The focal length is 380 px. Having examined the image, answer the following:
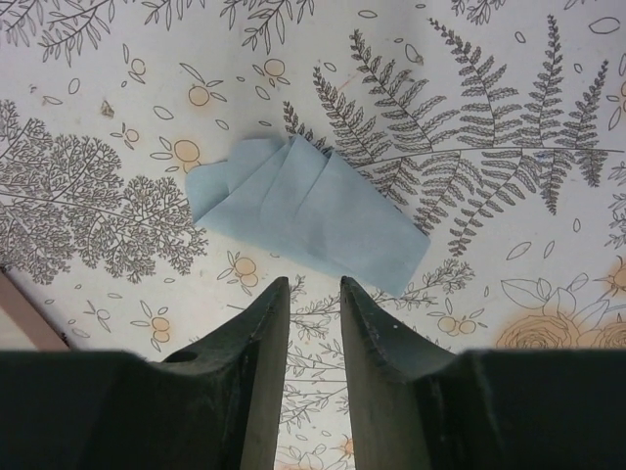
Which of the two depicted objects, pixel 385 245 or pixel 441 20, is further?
pixel 385 245

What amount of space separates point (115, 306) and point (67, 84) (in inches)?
4.32

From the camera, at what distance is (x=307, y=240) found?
18.0cm

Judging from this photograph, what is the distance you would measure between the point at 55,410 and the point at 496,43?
0.169 m

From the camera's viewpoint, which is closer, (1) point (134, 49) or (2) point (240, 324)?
(2) point (240, 324)

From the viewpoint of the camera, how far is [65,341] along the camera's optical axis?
214 mm

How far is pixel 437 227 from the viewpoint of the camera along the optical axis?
17.4 centimetres

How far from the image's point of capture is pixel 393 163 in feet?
0.538

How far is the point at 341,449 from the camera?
23.3 cm

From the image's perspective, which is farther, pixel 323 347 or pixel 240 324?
pixel 323 347

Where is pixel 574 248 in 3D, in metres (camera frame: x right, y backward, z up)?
(0.118, -0.173, -0.004)

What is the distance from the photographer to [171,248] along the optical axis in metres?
0.187

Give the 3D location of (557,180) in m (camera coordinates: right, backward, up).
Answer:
(0.103, -0.162, 0.025)

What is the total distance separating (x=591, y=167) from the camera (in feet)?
0.522

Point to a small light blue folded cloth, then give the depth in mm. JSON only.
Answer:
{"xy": [303, 211], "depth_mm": 173}

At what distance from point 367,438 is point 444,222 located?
0.119 m

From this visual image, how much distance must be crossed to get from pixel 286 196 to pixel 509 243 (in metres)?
0.104

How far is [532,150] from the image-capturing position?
6.22 inches
